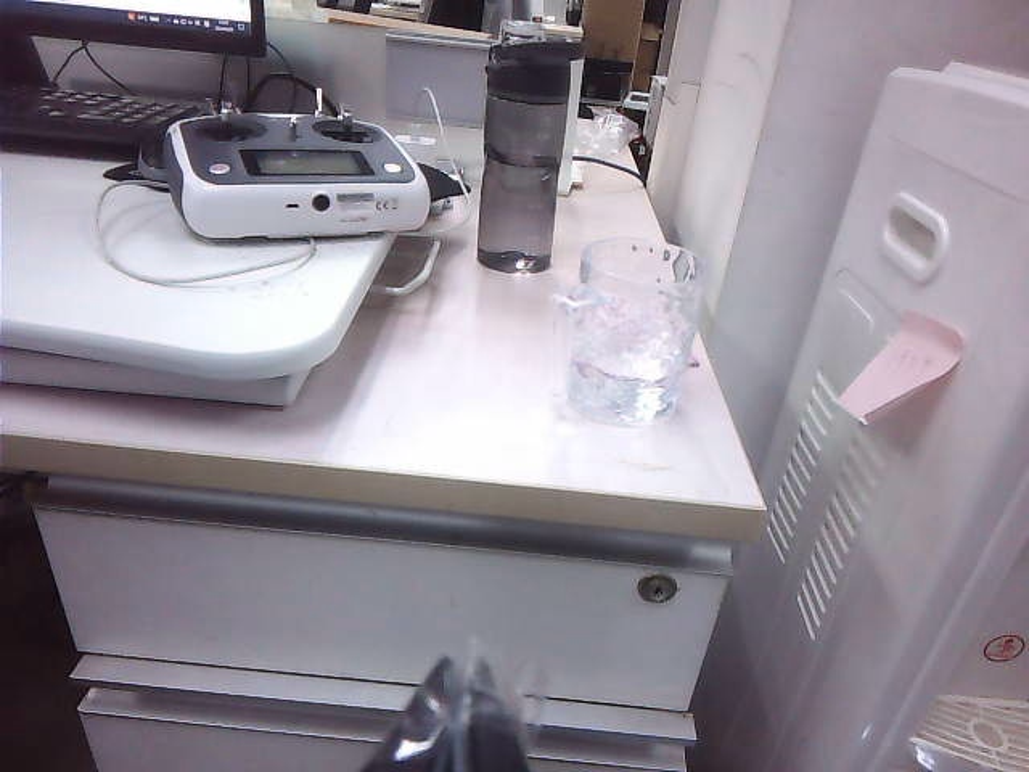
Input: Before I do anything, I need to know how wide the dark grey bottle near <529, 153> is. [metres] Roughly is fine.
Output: 0.07 m
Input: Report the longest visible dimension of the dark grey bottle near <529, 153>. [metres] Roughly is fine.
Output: 0.19 m
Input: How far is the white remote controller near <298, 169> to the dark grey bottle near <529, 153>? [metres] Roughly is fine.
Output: 0.20 m
